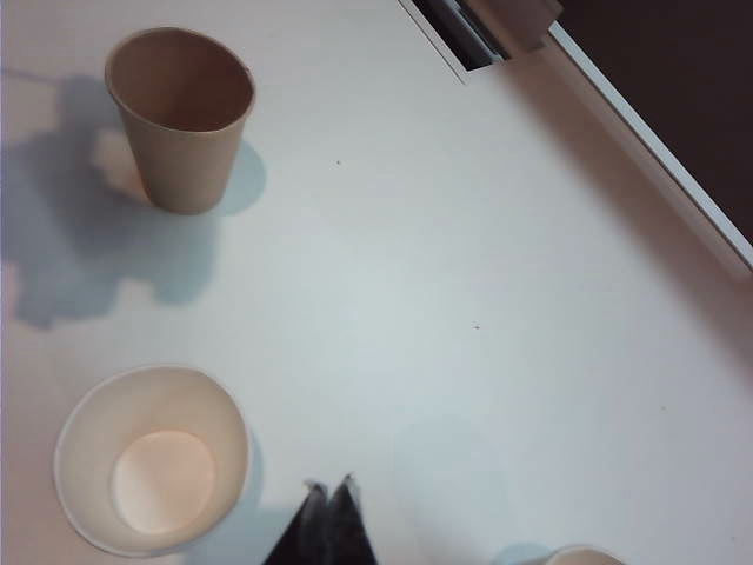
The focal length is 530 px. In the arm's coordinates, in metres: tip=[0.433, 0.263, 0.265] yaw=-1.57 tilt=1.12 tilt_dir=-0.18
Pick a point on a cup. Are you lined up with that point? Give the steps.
Cup: pixel (181, 91)
Going straight down, the gripper lands at: (218, 558)
Gap right in the image ~ -0.071 m
Gap up in the image ~ 0.246 m
Image right, in the arm's axes = (cos(yaw), sin(yaw)) = (cos(-1.57), sin(-1.57)) = (0.001, -1.000)
Image up, in the arm's axes = (-sin(yaw), cos(yaw)) = (1.000, 0.001)
Move = gap right * image right + gap up * image up = -0.071 * (0.001, -1.000) + 0.246 * (1.000, 0.001) = (0.246, 0.071) m
New position = tip + move = (0.433, 0.263) + (0.246, 0.071) = (0.679, 0.334) m
Distance to move = sqrt(0.246**2 + 0.071**2) = 0.256 m
Lined up (within 0.02 m)? 0.256 >= 0.02, so no
